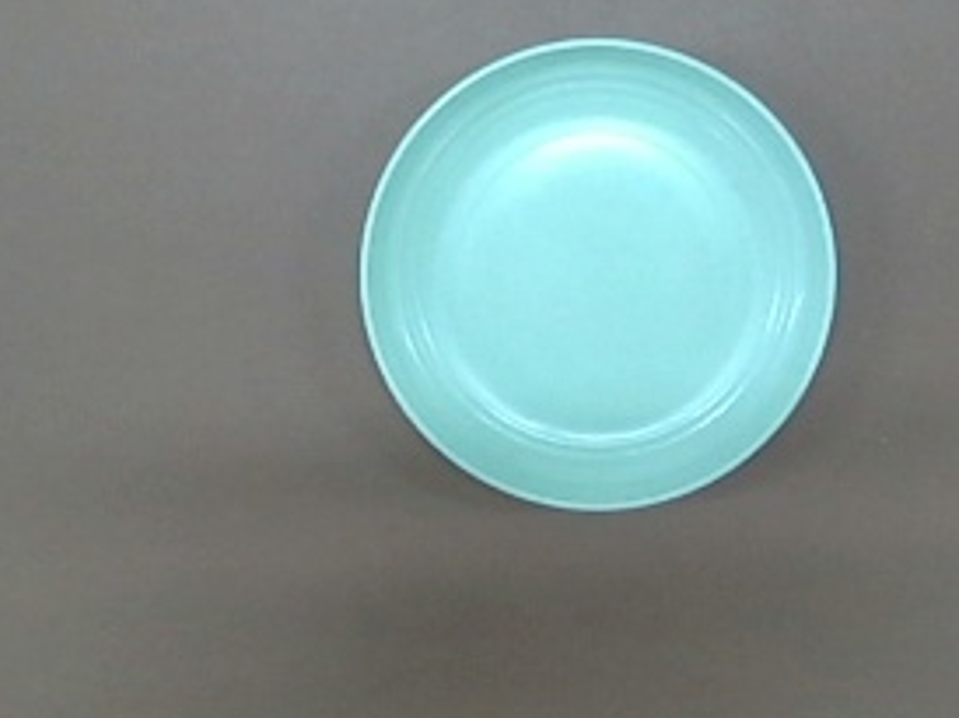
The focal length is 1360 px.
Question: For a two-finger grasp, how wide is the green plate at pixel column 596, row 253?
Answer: That'd be about 7.7 in.

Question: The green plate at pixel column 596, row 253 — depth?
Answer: It's about 22.8 in away.

